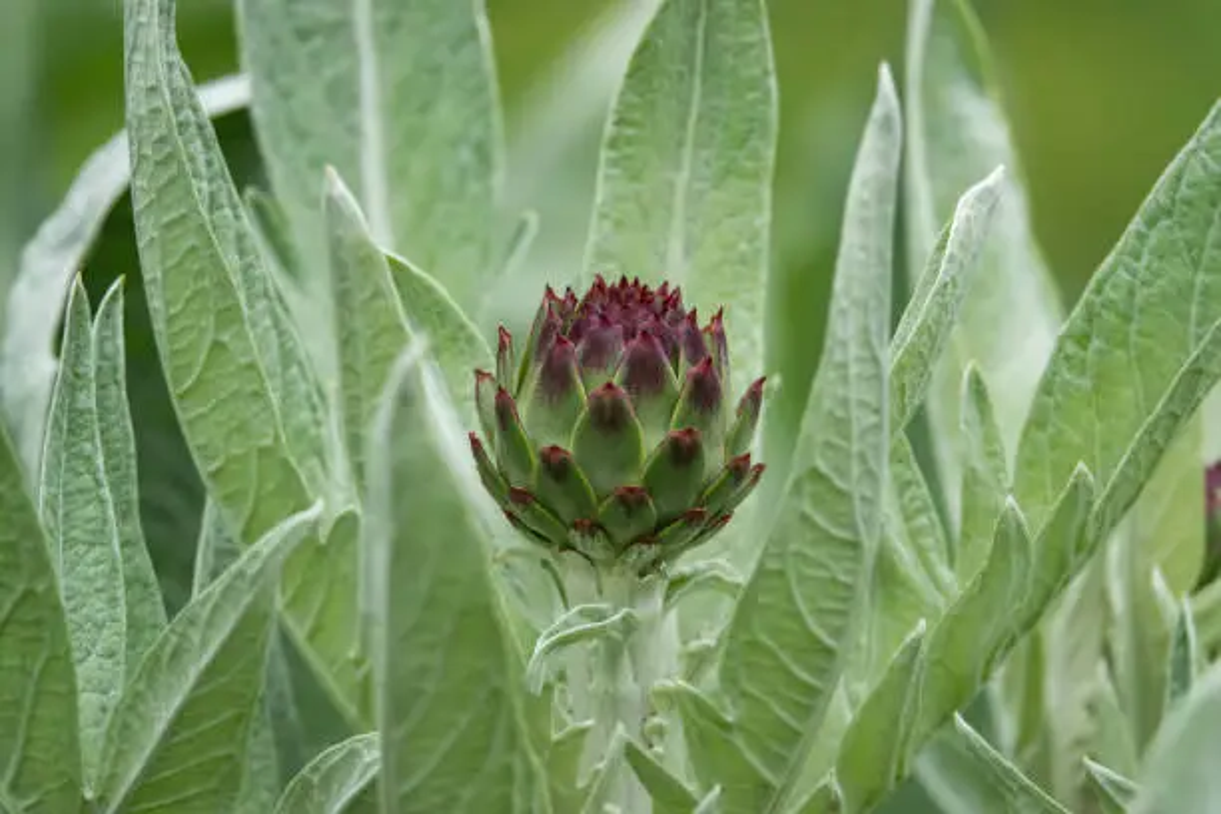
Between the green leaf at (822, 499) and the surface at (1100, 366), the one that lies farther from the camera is the surface at (1100, 366).
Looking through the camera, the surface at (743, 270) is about 0.753 m away.
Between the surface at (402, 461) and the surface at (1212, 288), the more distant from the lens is the surface at (1212, 288).
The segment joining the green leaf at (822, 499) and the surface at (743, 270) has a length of 0.203 m.
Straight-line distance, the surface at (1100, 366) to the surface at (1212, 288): 0.032 m.
